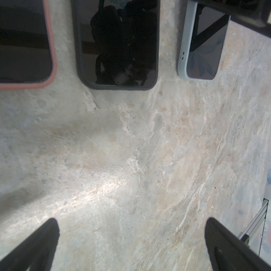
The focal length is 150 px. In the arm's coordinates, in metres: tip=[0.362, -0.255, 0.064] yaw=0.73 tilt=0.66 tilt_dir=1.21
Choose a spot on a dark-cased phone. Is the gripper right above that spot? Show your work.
Dark-cased phone: pixel (117, 42)
Going straight down, the gripper lands at: (96, 190)
Offset right in the image ≈ 0.017 m
Offset up in the image ≈ 0.115 m
Image right, in the arm's axes = (cos(yaw), sin(yaw)) = (cos(0.73), sin(0.73)) = (0.745, 0.667)
Image up, in the arm's axes = (-sin(yaw), cos(yaw)) = (-0.667, 0.745)
Move = offset right × image right + offset up × image up = 0.017 × (0.745, 0.667) + 0.115 × (-0.667, 0.745) = (-0.064, 0.097) m
New position = tip + move = (0.362, -0.255) + (-0.064, 0.097) = (0.298, -0.158) m
Distance to move = √((-0.064)² + 0.097²) = 0.116 m
Lined up (within 0.02 m)? 0.116 ≥ 0.02, so no
